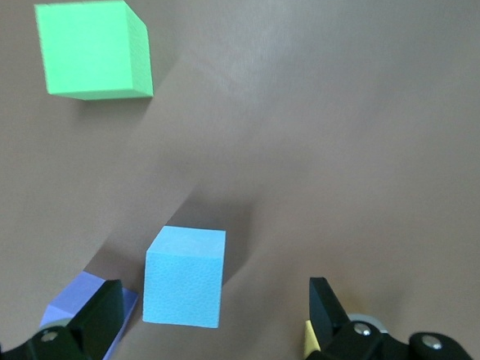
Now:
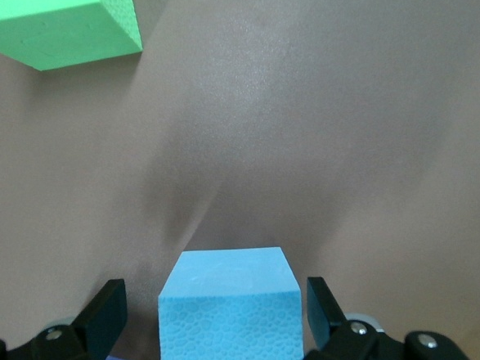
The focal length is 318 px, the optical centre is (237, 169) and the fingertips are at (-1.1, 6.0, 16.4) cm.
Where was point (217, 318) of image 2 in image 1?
[176, 266]
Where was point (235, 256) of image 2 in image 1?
[195, 233]
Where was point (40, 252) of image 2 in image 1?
[74, 214]
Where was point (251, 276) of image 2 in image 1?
[200, 247]
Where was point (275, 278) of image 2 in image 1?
[213, 250]
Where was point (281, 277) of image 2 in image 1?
[216, 250]
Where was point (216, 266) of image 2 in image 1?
[182, 238]
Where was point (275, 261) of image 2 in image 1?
[217, 240]
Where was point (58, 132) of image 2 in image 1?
[93, 140]
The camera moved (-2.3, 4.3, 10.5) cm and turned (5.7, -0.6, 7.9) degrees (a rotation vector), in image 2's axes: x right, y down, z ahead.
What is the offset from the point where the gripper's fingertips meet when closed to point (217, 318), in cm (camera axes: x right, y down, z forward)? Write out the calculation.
Match in image 1: (176, 266)
Lens distortion: small
Corrected for the turn = (176, 266) rotated by (-5.7, 0.6, -7.9) degrees = (194, 309)
Disparity in x = 194 - 217 = -23 px
Pixels from centre = 194 - 237 = -43 px
Depth = (focal length × move right - pixels from centre × move ahead) / disparity = (318 × (-2.3) - (-43) × 10.5) / (-23) = (-731.4 - (-451.5)) / (-23) = -279.9 / (-23) = 12.2 cm
Right of the camera = (x - centre x) × depth / focal length = (217 - 237) × 12.2 / 318 = -0.8 cm
Down from the camera = (y - centre y) × depth / focal length = (318 - 169) × 12.2 / 318 = 5.7 cm
Offset = (right, down, depth) - fingertips = (-0.8, 5.7, 12.2) - (-1.1, 6.0, 16.4) = (0.3, -0.3, -4.2) cm
Between the fingers? maybe
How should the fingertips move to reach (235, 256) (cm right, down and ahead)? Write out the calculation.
Match in image 1: (195, 233)
Lens distortion: small
Corrected for the turn = (195, 233) rotated by (-5.7, 0.6, -7.9) degrees = (209, 272)
Disparity in x = 209 - 235 = -26 px
Pixels from centre = 209 - 237 = -28 px
Depth = (focal length × move right - pixels from centre × move ahead) / disparity = (318 × (-2.3) - (-28) × 10.5) / (-26) = (-731.4 - (-294)) / (-26) = -437.4 / (-26) = 16.8 cm
Right of the camera = (x - centre x) × depth / focal length = (235 - 237) × 16.8 / 318 = -0.1 cm
Down from the camera = (y - centre y) × depth / focal length = (256 - 169) × 16.8 / 318 = 4.6 cm
Offset = (right, down, depth) - fingertips = (-0.1, 4.6, 16.8) - (-1.1, 6.0, 16.4) = (1.0, -1.4, 0.4) cm
Between the fingers? maybe
